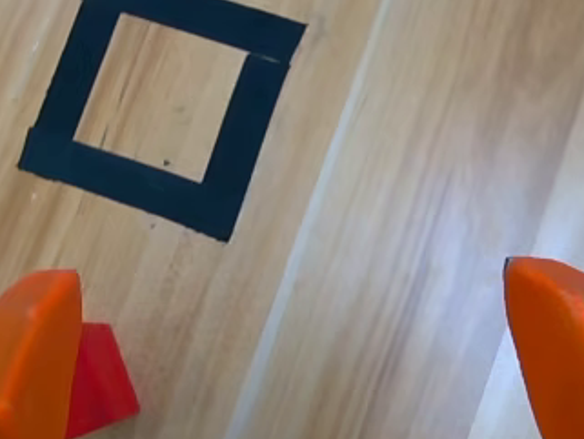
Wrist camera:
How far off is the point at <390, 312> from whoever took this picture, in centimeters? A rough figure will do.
30 cm
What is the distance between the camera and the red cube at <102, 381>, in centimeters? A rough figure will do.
27 cm
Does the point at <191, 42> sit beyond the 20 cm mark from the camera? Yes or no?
yes
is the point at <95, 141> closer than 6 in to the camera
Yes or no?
no
